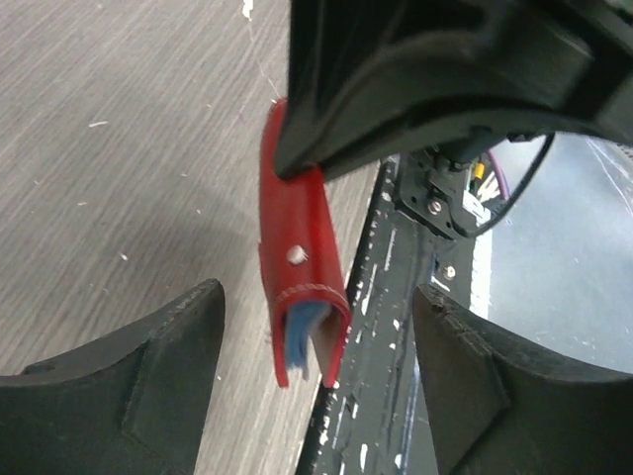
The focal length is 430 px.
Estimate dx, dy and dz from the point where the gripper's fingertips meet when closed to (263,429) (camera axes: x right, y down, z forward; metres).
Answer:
(-0.028, 0.081, 0.072)

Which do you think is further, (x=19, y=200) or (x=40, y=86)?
(x=40, y=86)

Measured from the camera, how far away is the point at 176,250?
0.758 feet

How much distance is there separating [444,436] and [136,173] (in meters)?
0.20

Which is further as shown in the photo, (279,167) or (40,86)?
(40,86)

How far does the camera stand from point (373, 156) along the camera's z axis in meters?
0.14

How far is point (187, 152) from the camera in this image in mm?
256

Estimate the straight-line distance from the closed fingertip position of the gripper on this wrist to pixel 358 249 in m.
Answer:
0.16

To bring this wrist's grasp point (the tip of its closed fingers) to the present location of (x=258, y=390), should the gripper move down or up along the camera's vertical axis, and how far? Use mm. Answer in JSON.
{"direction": "down", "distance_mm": 63}

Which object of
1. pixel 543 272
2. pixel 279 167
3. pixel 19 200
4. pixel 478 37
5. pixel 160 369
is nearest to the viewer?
pixel 478 37

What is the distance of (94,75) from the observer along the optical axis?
24.1 cm

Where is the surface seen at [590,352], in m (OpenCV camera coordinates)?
(0.281, 0.118, 0.427)

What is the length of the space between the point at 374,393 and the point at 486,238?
20.1 cm

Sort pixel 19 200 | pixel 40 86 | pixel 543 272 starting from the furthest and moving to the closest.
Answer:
pixel 543 272
pixel 40 86
pixel 19 200

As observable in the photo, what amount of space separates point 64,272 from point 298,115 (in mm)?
133

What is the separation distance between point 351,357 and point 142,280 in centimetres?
13.2

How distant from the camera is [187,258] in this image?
0.23 meters

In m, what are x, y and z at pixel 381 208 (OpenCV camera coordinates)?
(0.050, -0.023, 0.331)

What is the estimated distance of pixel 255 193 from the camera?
0.27m

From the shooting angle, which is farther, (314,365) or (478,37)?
(314,365)

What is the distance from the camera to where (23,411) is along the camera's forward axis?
0.05 metres

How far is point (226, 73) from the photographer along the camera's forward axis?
294mm

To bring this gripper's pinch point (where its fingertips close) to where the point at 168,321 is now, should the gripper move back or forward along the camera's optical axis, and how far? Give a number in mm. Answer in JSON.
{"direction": "back", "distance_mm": 46}

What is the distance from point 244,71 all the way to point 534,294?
329mm

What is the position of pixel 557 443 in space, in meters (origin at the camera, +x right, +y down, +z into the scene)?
(0.034, 0.029, 0.058)

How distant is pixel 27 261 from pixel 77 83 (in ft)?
0.34

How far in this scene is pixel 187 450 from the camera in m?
0.11
